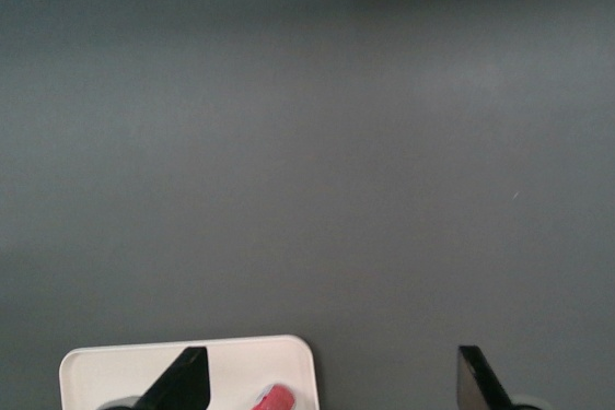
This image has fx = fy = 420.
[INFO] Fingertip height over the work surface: 15.9 inches.
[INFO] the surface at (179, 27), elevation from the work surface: 0.0 inches.
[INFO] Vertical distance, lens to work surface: 21.8 inches.
